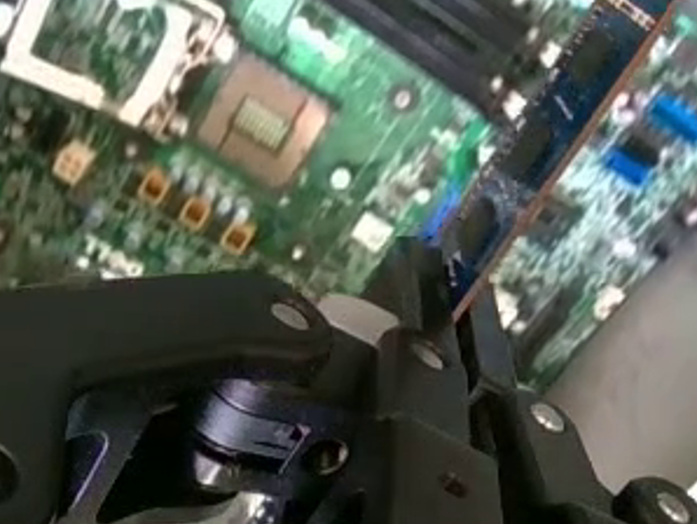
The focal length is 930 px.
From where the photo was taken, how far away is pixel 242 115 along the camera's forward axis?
354mm

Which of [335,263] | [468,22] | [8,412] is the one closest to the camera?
[8,412]

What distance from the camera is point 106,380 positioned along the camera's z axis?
0.292 ft

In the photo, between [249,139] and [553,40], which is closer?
[553,40]

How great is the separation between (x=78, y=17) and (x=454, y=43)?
0.447 feet

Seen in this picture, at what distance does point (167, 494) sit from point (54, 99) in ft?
0.934

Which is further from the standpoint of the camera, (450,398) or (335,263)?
(335,263)

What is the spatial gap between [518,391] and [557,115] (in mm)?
45

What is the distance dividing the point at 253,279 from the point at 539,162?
0.052 meters

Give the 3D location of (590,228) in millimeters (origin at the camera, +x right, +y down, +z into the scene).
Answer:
(95, -13, 360)

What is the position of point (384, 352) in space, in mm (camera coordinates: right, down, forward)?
(5, 12, 123)

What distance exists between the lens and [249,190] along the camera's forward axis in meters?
0.369

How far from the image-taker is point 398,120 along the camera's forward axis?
351 millimetres

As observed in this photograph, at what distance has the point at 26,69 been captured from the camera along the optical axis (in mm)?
335

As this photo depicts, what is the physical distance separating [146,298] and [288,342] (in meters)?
0.018

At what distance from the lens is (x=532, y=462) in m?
0.110

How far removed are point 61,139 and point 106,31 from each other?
4.7 centimetres

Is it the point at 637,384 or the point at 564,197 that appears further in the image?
the point at 564,197

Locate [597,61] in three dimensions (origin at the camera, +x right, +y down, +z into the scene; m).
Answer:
(0.038, -0.030, 0.141)

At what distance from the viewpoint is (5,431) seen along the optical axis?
0.249ft

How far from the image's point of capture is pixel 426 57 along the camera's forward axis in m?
0.334

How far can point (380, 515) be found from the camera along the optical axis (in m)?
0.083

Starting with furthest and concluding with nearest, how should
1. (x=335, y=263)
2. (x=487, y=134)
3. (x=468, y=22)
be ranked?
1. (x=335, y=263)
2. (x=487, y=134)
3. (x=468, y=22)
